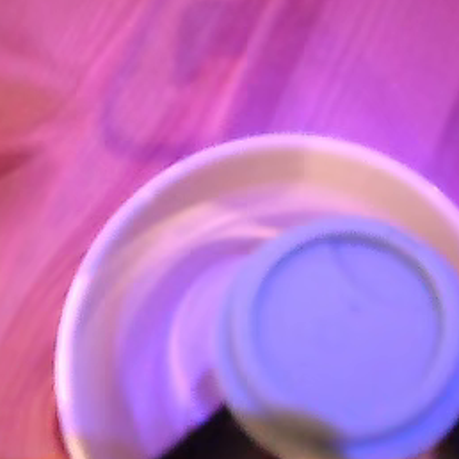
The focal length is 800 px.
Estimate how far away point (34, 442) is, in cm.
21.4
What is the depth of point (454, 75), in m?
0.238
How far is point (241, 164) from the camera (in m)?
0.154
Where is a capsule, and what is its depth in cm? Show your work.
Position in the image: (344, 342)
Endpoints: (279, 237), (413, 455)
Size in pixels = sqrt((413 - 279)**2 + (455 - 237)**2) = 256 px
True size ~ 3.1 cm
Depth = focal length * true size / size in pixels = 800 * 3.1 / 256 = 9.7 cm
